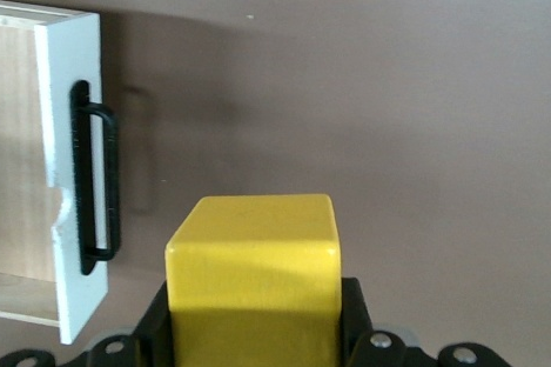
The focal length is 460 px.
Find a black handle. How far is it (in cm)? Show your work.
Location: (82, 108)
Opposite edges: (74, 178), (117, 175)
Size in the image = sqrt((117 - 74)^2 + (178 - 175)^2) = 43 px
Physical size ≈ 3.7 cm
Depth = focal length * physical size / size in the image = 460 * 3.7 / 43 = 39.6 cm
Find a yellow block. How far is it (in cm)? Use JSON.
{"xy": [253, 261], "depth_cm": 12.6}
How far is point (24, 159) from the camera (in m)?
0.46
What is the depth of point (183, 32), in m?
0.50
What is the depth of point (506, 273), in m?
0.52
